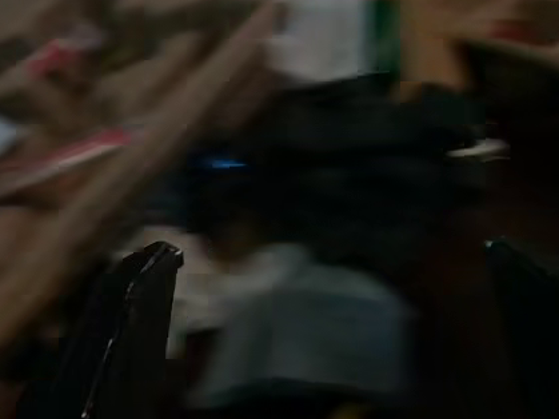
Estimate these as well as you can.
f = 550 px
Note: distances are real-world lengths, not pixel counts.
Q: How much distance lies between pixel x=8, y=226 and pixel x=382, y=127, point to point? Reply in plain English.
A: I'd say 5.7 in.
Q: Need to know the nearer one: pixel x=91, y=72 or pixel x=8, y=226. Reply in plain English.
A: Closer: pixel x=8, y=226
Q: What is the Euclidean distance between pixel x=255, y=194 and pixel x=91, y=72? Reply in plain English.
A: They're about 3.9 in apart.
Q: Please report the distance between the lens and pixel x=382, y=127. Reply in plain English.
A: 8.5 in or so.
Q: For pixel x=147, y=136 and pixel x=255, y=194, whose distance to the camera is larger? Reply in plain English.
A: Pixel x=255, y=194, I'd say.
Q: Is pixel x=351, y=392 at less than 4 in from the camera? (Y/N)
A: N
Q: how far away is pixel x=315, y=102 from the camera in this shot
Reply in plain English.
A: Pixel x=315, y=102 sits about 9.1 in away.
